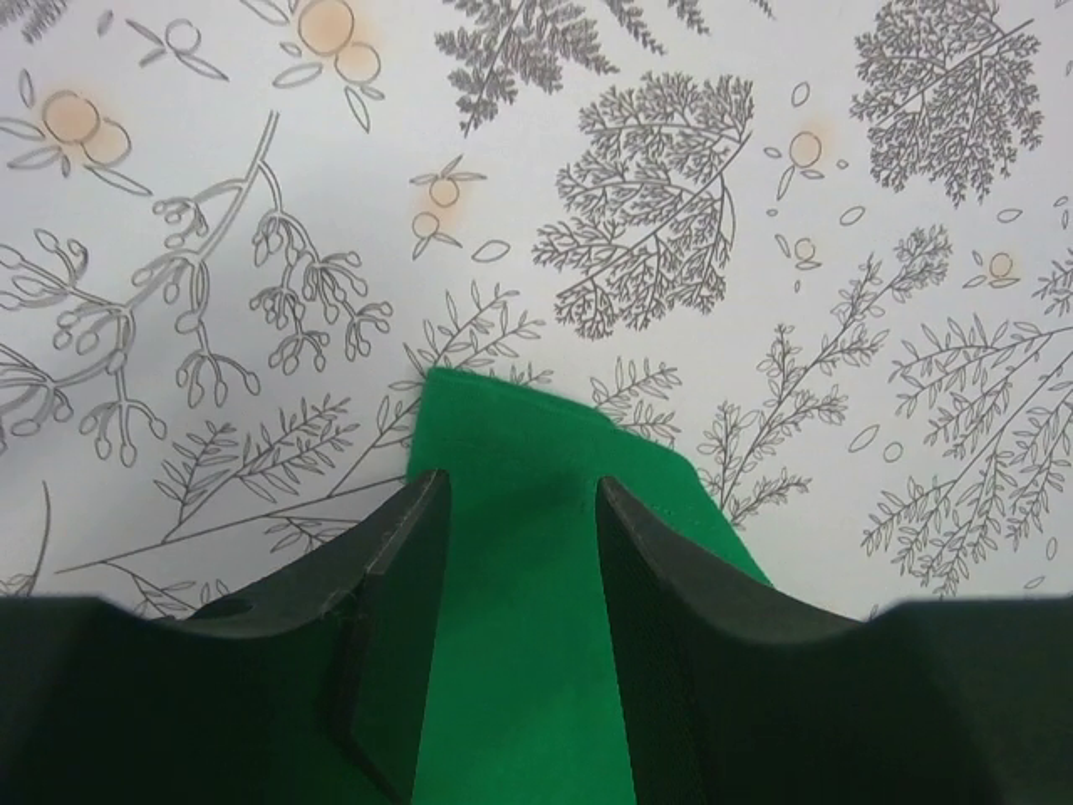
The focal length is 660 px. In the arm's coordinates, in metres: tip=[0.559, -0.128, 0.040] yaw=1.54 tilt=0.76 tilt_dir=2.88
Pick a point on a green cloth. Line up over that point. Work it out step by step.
Green cloth: at (523, 716)
Spot straight below the gripper: (502, 469)
Error right in the picture ≈ 0.005 m
Error up in the picture ≈ -0.066 m
Picture right, in the arm's axes = (cos(yaw), sin(yaw)) = (cos(1.54), sin(1.54)) = (0.031, 1.000)
Picture up, in the arm's axes = (-sin(yaw), cos(yaw)) = (-1.000, 0.031)
Move = error right × picture right + error up × picture up = 0.005 × (0.031, 1.000) + (-0.066) × (-1.000, 0.031) = (0.066, 0.003) m
Target = tip + move = (0.559, -0.128) + (0.066, 0.003) = (0.625, -0.125) m
Distance to move = √(0.066² + 0.003²) = 0.066 m
Lined up before the move (within 0.02 m)? 0.066 ≥ 0.02, so no
